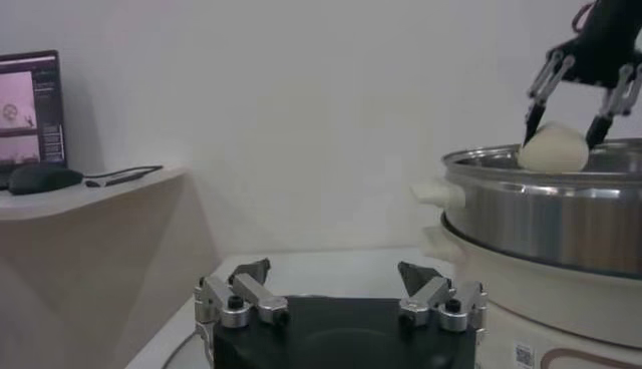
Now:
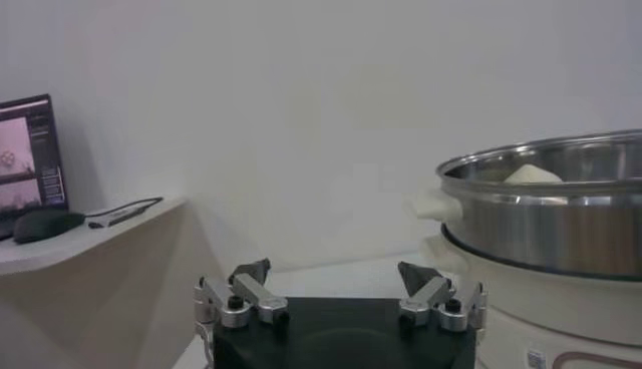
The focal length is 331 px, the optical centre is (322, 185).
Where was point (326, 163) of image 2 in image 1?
[330, 149]
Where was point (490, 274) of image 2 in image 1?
[488, 265]
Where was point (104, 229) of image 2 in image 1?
[101, 188]
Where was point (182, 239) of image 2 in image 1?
[178, 210]
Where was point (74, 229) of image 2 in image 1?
[71, 186]
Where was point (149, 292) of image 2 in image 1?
[141, 261]
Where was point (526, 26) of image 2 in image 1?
[546, 28]
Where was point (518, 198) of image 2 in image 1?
[523, 187]
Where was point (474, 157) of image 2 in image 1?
[482, 152]
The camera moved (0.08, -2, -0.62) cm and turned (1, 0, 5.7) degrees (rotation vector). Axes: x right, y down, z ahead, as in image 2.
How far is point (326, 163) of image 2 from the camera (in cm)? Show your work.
Match in image 1: (330, 149)
Lens distortion: small
Without the rotation = (330, 149) rotated by (-1, 0, -5.7) degrees = (327, 154)
Parallax in y = 154 − 163 = -9 px, too small to triangulate
Depth ≈ 71.5 cm
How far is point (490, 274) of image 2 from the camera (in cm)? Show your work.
Match in image 1: (488, 265)
Lens distortion: small
Without the rotation = (488, 265) rotated by (-1, 0, -5.7) degrees = (496, 254)
Parallax in y = 254 − 274 = -20 px
Pixels from centre = 254 − 185 = 69 px
Depth = (focal length × move down − pixels from centre × move ahead) / parallax = (331 × (-2) − 69 × (-0.62)) / (-20) = (-662 − (-42.78)) / (-20) = -619.22 / (-20) = 31.0 cm
